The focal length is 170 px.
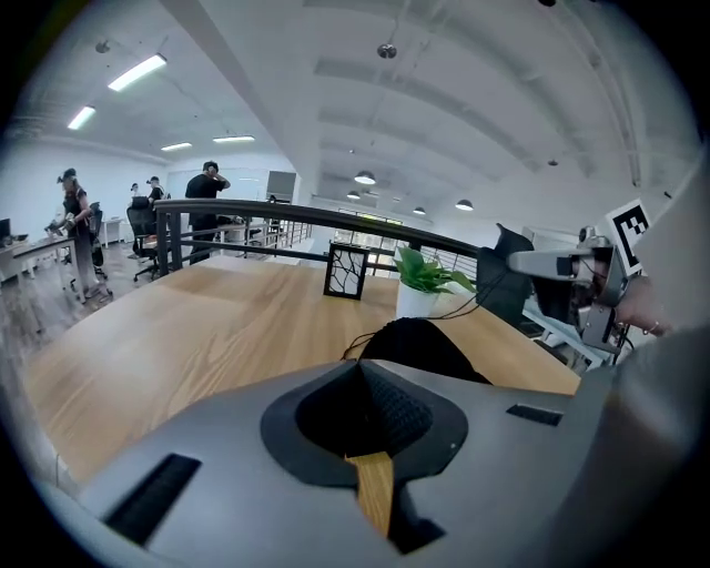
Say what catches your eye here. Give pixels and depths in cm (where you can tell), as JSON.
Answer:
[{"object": "wooden table", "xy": [200, 323]}, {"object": "black bag", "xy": [427, 346]}, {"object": "thin drawstring", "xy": [346, 346], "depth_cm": 29.2}]

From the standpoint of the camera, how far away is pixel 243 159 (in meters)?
3.624

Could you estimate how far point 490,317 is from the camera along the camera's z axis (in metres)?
0.532

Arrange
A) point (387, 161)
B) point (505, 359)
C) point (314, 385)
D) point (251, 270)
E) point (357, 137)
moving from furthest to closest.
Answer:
point (387, 161) > point (357, 137) > point (251, 270) > point (505, 359) > point (314, 385)

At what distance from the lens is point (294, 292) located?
1.530ft

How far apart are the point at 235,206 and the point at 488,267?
1.266 metres

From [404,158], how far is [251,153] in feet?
14.161

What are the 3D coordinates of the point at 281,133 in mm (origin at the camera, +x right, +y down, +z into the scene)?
(-1151, -2257, 1951)

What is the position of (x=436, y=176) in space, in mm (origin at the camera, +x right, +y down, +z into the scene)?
(2558, -3325, 4573)

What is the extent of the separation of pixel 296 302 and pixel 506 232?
39.86 inches

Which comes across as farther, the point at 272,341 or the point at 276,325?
the point at 276,325

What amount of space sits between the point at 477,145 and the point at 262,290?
5.056 metres

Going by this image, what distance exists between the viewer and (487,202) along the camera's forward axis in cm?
440.0

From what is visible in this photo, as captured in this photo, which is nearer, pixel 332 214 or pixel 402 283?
pixel 402 283

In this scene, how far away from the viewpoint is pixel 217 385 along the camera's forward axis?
15.6cm

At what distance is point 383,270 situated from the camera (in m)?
0.924

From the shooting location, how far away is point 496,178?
11.847 ft

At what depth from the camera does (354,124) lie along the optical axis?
3.155 m
